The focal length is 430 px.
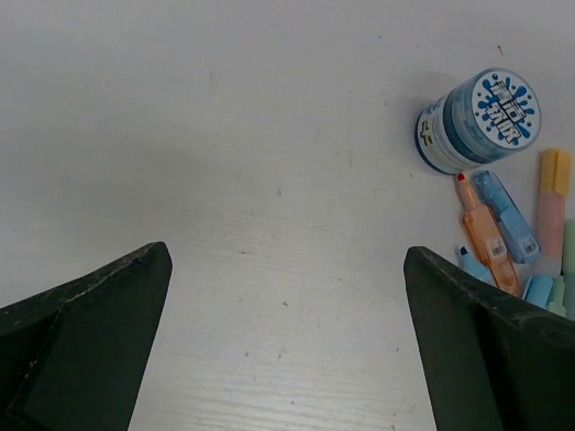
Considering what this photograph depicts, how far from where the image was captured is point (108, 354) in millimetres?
107

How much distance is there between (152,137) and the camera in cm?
30.3

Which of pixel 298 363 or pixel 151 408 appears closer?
pixel 151 408

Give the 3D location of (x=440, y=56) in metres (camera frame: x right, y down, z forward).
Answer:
(0.136, -0.142, 0.376)

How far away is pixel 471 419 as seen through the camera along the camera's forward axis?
0.301 feet

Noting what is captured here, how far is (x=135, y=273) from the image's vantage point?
0.123 m

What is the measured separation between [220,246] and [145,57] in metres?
0.146

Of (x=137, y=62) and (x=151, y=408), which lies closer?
(x=151, y=408)

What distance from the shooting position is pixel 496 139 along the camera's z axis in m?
0.294

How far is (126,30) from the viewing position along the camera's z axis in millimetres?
309

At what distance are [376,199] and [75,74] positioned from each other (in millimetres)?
236

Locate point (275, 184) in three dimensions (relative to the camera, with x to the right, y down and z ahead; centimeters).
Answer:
(-0.9, -2.3, 32.1)

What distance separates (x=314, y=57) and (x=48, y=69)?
193mm

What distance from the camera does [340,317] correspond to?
31.9 cm

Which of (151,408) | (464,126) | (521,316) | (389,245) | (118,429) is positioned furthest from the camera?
(389,245)

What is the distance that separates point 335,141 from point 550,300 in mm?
229

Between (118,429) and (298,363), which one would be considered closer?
(118,429)

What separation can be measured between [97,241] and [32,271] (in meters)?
0.041

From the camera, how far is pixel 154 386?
0.281m

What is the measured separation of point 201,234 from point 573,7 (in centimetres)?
44.2

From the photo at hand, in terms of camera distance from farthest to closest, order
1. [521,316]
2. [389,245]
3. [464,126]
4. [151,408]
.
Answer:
[389,245] > [464,126] > [151,408] > [521,316]

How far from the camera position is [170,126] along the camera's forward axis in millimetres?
307

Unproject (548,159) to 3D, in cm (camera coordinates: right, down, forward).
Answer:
(23.6, -5.0, 37.9)
